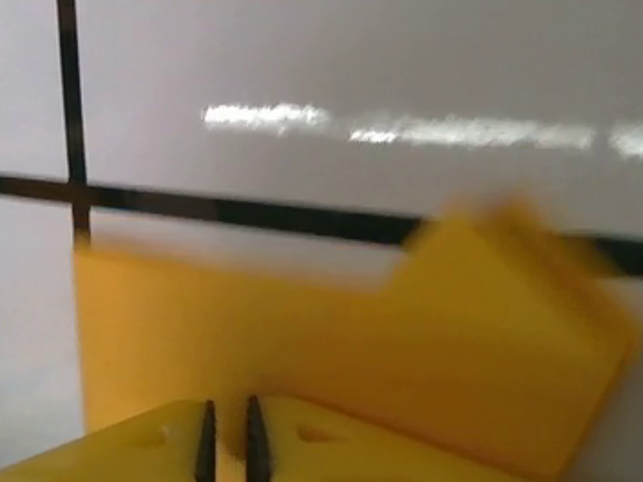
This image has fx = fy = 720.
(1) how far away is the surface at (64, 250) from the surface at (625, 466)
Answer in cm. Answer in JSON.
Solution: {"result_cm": 7.9}
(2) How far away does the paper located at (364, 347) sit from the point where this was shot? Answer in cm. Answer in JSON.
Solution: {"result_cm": 8.5}
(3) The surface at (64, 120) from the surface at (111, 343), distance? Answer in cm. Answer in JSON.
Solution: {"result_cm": 3.4}
